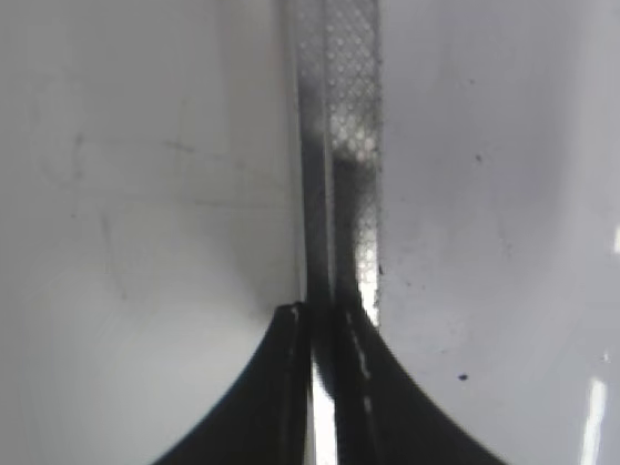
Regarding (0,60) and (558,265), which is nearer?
(0,60)

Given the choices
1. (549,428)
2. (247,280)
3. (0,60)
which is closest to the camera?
(0,60)

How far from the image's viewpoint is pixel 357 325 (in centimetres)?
10.7

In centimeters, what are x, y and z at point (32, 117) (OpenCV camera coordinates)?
(-5.1, -2.1, 10.0)

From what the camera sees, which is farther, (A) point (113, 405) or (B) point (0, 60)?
(A) point (113, 405)

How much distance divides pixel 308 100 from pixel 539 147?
49 millimetres

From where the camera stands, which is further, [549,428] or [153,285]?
[549,428]

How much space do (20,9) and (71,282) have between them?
0.173 feet

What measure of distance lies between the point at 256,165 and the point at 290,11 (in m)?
0.029

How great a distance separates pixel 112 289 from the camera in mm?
114

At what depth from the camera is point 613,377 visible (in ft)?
0.440

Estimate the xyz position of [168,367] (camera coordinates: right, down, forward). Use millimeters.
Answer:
(-31, 30, 122)

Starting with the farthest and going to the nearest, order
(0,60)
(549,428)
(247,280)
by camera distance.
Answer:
(549,428) > (247,280) > (0,60)

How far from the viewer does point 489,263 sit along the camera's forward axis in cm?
11.5

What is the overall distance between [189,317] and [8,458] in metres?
0.054

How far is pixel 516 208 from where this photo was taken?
0.113 meters

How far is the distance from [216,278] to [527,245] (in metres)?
0.065

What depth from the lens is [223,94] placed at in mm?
101

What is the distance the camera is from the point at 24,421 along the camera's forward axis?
0.124 meters

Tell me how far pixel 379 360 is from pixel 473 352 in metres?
0.038

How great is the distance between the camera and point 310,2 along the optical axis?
9.2cm

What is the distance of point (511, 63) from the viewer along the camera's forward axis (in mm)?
104

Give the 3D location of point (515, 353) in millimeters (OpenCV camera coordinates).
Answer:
(46, 27, 126)
